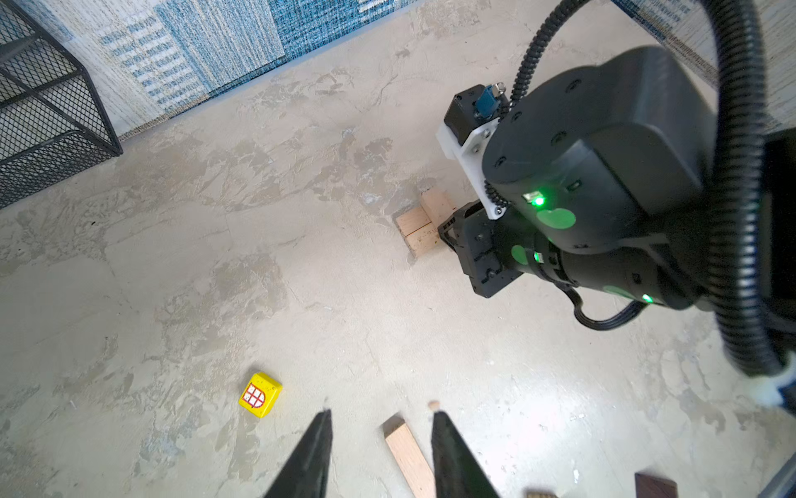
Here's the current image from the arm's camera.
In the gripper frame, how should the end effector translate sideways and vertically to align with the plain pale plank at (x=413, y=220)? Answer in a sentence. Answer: The gripper should go 4.1 cm to the right and 4.5 cm down.
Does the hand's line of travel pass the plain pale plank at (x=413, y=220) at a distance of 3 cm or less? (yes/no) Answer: no
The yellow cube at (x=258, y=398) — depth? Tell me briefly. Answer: Around 27.7 cm.
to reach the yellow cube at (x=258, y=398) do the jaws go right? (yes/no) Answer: no
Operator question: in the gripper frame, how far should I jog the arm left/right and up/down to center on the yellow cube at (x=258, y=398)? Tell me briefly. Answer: You'd move 12.0 cm to the left and 16.8 cm down.
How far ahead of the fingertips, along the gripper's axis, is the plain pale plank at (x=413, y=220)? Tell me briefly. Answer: About 25.3 cm along the axis.
